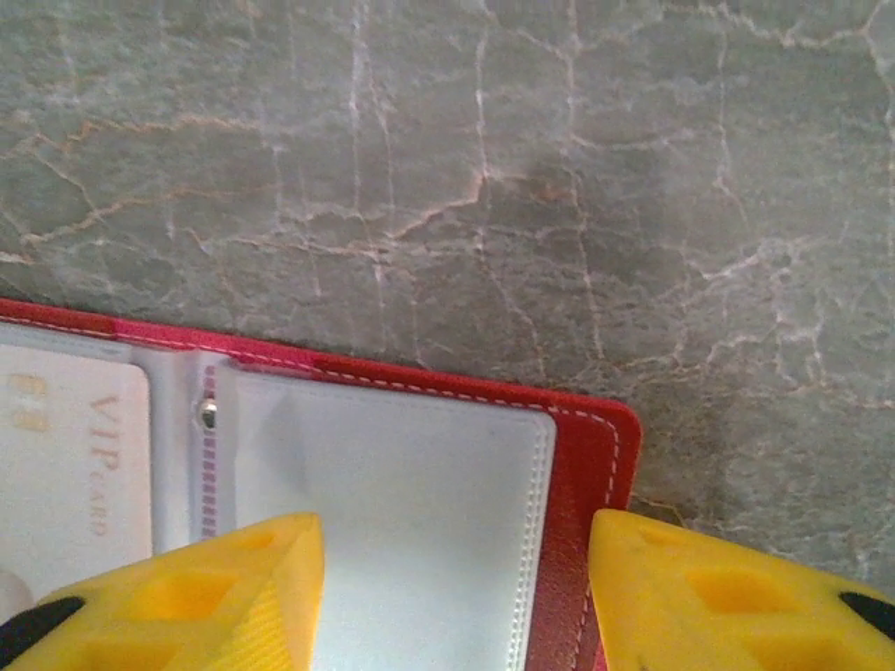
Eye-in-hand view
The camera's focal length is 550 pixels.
Sideways direction for the VIP card at pixel (70, 462) to reach alignment with the gripper, in image terms: right.
Carrying the small snap at pixel (207, 411) to the VIP card at pixel (70, 462) means a horizontal move to the left in the frame.
